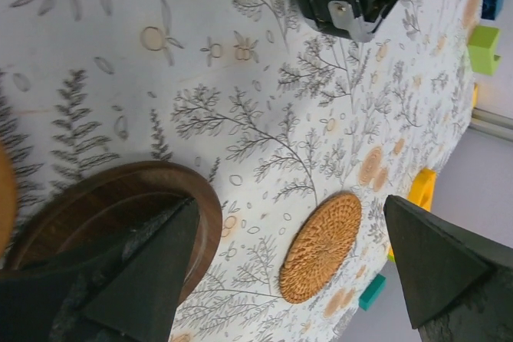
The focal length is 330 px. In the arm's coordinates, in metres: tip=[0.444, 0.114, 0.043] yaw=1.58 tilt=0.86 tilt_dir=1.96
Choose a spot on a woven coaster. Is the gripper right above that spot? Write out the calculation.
Woven coaster: at (321, 246)
Spot straight below the gripper: (233, 167)
Offset right in the image ≈ 0.074 m
Offset up in the image ≈ -0.117 m
Image right, in the arm's axes = (cos(yaw), sin(yaw)) = (cos(1.58), sin(1.58)) = (-0.009, 1.000)
Image up, in the arm's axes = (-sin(yaw), cos(yaw)) = (-1.000, -0.009)
Move = offset right × image right + offset up × image up = 0.074 × (-0.009, 1.000) + (-0.117) × (-1.000, -0.009) = (0.116, 0.075) m
New position = tip + move = (0.444, 0.114) + (0.116, 0.075) = (0.560, 0.189) m
Distance to move = √(0.116² + 0.075²) = 0.138 m
Lined up (within 0.02 m)? 0.138 ≥ 0.02, so no
